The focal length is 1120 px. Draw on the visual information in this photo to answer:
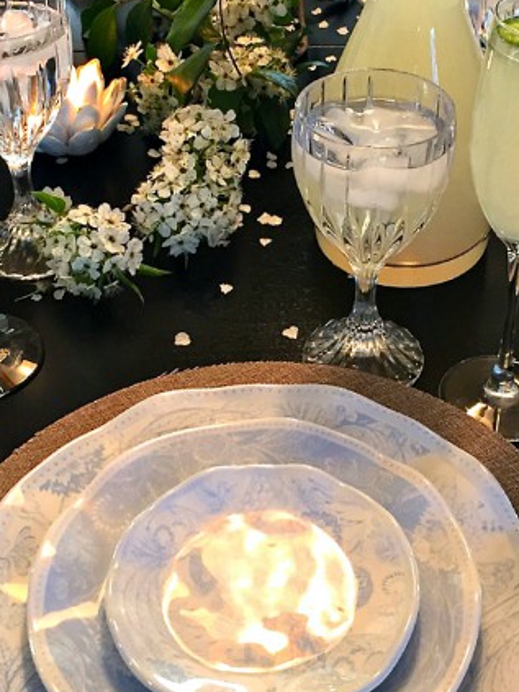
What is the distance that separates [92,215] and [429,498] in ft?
1.02

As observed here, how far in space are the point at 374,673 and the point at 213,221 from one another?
1.24 ft

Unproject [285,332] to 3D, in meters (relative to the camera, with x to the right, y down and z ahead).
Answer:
(0.02, -0.01, 0.73)

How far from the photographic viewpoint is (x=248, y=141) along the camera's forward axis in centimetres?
81

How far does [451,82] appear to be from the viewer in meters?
0.77

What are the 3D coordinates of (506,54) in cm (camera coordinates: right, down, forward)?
(14, -16, 61)

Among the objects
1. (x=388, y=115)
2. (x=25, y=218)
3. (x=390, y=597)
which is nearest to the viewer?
(x=390, y=597)

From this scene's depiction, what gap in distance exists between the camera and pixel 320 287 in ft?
2.54

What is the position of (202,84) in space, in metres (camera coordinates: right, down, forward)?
(-0.04, -0.20, 0.85)

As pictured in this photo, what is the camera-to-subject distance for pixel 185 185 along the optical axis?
770 millimetres

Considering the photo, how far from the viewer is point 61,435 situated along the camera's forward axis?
2.10 feet

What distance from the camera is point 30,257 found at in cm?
80

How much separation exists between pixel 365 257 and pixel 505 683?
10.7 inches

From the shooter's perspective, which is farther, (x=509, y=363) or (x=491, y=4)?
(x=491, y=4)

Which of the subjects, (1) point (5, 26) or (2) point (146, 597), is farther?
(1) point (5, 26)

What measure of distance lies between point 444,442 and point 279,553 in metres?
0.11

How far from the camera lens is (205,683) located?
49 centimetres

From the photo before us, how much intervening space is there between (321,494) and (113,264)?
0.81 ft

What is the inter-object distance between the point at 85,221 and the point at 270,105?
0.64 ft

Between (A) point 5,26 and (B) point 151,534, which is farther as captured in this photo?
(A) point 5,26

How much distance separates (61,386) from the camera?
703 mm

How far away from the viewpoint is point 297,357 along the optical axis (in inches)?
28.1

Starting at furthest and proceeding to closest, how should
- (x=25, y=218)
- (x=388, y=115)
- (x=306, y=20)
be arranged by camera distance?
(x=306, y=20) → (x=25, y=218) → (x=388, y=115)
